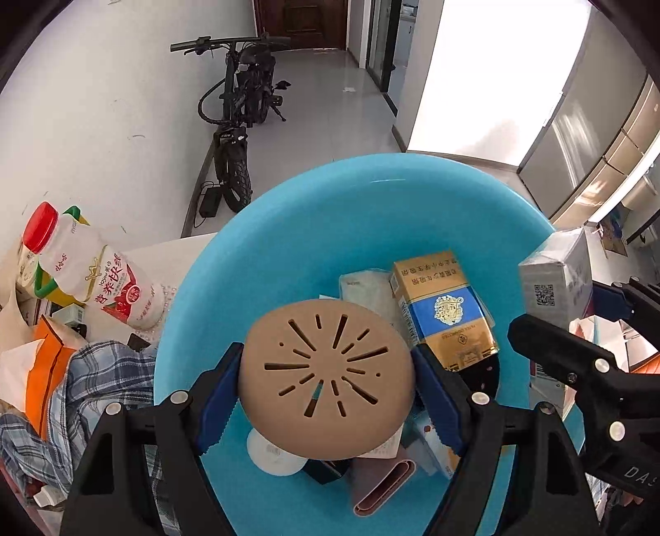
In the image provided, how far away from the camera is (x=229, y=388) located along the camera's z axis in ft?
0.29

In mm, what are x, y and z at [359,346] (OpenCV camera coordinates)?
(14, 30, 111)

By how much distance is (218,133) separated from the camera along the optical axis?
0.90m

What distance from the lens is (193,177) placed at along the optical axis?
1202 mm

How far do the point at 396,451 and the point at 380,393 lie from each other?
0.322 ft

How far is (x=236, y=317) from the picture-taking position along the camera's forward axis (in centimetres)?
13.8

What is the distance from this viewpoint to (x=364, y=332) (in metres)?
0.12

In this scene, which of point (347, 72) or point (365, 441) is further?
point (347, 72)

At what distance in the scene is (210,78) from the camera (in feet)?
3.96

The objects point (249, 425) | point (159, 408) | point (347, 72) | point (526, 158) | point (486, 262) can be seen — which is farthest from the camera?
point (347, 72)

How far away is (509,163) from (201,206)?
2.09 meters

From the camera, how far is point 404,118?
1293mm

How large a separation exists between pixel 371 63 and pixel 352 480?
3.09 m

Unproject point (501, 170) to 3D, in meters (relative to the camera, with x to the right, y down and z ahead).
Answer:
(1.265, -0.797, 1.429)

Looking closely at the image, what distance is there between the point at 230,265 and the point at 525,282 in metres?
0.14

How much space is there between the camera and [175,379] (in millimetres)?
108

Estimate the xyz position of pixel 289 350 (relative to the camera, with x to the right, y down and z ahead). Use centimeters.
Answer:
(-1.7, 3.1, 10.6)

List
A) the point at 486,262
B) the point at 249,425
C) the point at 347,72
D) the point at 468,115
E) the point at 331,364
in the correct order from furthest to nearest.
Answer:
1. the point at 347,72
2. the point at 468,115
3. the point at 486,262
4. the point at 249,425
5. the point at 331,364

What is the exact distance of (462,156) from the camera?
4.556 feet

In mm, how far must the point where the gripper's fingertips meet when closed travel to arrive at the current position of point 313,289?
59

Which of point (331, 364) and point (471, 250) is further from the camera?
point (471, 250)

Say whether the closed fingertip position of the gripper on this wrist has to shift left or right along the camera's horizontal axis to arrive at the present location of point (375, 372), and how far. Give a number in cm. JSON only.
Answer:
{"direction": "right", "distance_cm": 2.0}

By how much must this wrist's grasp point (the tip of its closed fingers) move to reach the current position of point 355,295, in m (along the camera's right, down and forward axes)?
(0.019, -0.022, 0.052)

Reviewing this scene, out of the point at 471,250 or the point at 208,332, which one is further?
the point at 471,250

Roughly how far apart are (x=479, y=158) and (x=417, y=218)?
176.2cm

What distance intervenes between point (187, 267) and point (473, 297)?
30.4 centimetres

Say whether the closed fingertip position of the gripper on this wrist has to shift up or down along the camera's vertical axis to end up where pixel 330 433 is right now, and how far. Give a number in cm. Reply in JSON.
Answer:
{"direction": "down", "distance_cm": 2.1}
